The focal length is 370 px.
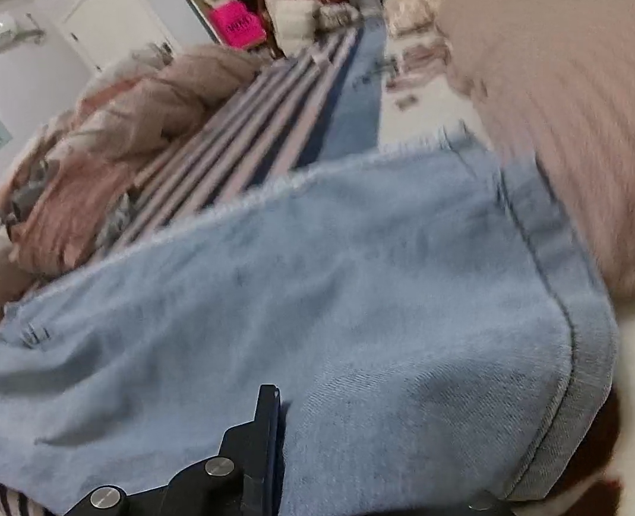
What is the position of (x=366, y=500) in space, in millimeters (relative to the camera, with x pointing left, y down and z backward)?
(-11, 50, -64)

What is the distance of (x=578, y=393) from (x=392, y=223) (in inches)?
5.91

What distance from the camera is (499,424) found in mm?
79

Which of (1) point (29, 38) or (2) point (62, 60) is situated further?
(2) point (62, 60)

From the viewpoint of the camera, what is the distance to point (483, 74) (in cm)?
26.3

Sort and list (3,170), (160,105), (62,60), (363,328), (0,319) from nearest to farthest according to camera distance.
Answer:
(363,328)
(0,319)
(160,105)
(3,170)
(62,60)

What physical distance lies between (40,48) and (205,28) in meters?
1.64

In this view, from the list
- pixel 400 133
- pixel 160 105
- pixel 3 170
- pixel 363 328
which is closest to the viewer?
pixel 363 328

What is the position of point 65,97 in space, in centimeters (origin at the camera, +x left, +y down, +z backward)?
(225.6, -157.9, -256.2)

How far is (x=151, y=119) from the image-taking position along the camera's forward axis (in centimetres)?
80.8

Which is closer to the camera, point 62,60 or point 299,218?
point 299,218

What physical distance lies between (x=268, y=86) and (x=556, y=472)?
37.62 inches

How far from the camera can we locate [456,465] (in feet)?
0.24

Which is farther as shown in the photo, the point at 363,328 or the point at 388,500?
the point at 363,328

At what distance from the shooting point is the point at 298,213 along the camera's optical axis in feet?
0.91

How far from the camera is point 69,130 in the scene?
779mm

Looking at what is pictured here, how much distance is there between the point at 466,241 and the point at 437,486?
0.421ft

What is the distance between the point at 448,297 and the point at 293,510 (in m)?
0.11

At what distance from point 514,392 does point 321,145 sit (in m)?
0.35

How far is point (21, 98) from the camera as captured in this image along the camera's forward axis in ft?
6.95

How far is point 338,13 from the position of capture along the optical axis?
1600 mm

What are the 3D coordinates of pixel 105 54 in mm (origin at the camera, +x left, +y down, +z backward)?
(1983, -2078, -2735)

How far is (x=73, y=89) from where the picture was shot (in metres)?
2.65
